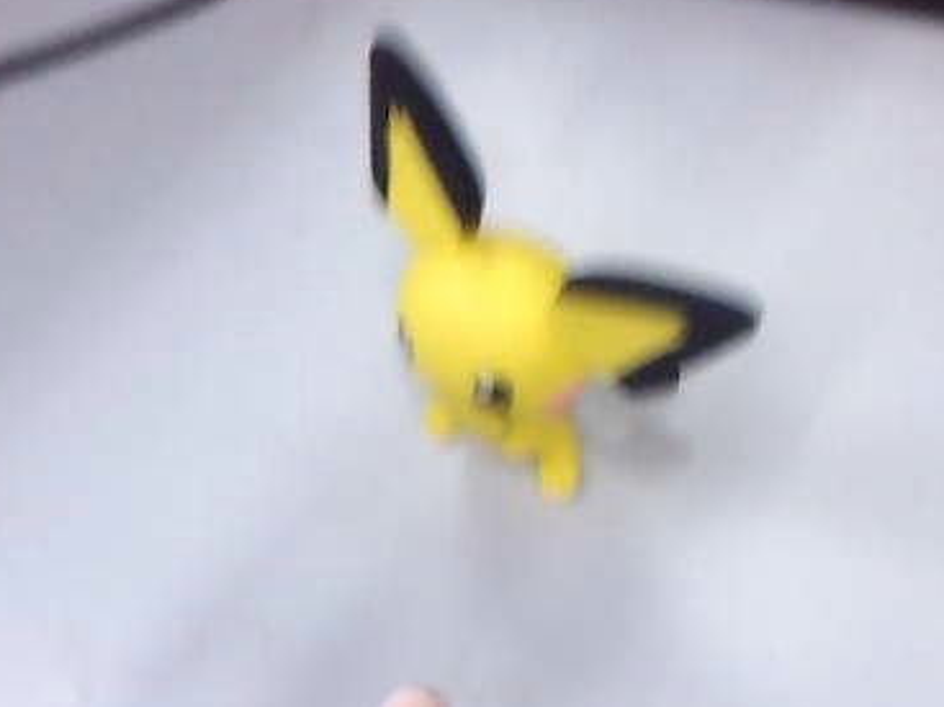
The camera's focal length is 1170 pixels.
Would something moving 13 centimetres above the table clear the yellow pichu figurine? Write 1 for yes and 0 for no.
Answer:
1
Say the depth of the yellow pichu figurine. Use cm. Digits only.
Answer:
17.0
